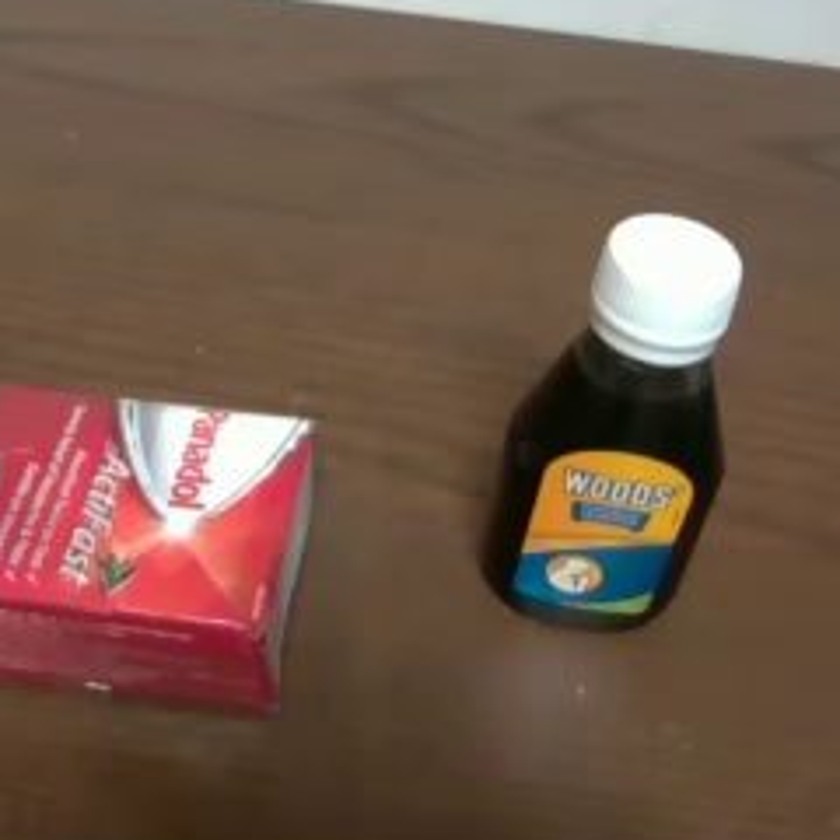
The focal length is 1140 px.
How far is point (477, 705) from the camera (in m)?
0.28
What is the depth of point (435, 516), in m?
0.33
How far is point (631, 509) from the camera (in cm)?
27.0
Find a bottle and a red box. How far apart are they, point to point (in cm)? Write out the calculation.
Bottle: pixel (614, 460), depth: about 26.2 cm
Red box: pixel (106, 568), depth: about 26.1 cm
Offset across the image: about 11.9 cm
Depth offset = 26.2 - 26.1 = 0.1 cm
Straight-line distance = sqrt(offset across the image^2 + depth offset^2) = sqrt(11.9^2 + 0.1^2) = 11.9 cm
